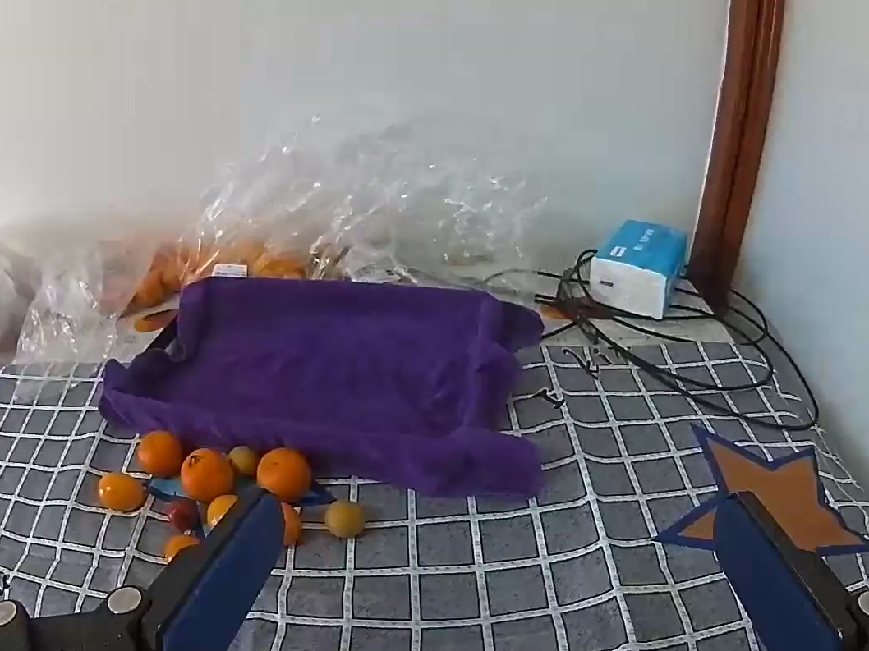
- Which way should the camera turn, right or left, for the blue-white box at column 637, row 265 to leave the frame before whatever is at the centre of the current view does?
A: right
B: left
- B
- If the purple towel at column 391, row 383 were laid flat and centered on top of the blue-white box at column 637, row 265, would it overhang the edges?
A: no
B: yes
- B
